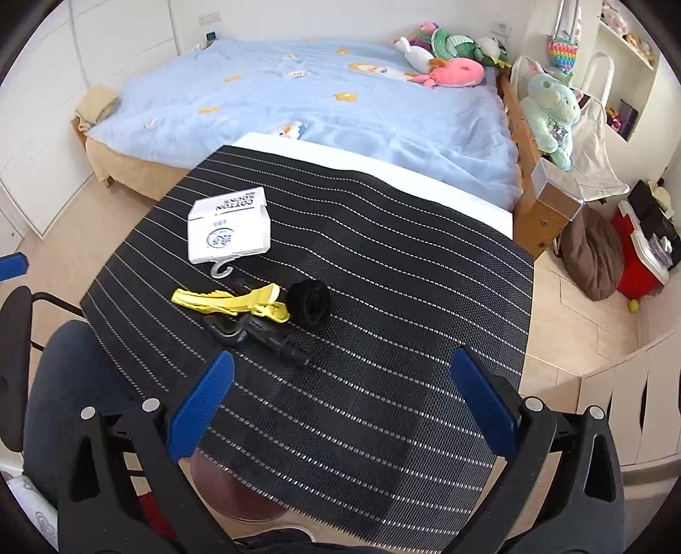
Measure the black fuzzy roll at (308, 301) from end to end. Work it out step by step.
Real span ≈ 3.9 cm
Edge pixels: (303, 280), (317, 332)
Apparent span = √((317 − 303)² + (332 − 280)²) = 54 px
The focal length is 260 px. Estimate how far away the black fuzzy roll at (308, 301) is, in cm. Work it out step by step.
Depth = focal length × real span / apparent span = 260 × 3.9 / 54 = 18.8 cm
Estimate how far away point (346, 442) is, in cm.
14.7
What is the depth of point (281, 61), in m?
0.851
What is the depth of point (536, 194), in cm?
24.4
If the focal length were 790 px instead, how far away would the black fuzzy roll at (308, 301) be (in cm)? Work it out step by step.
Depth = focal length × real span / apparent span = 790 × 3.9 / 54 = 57.1 cm
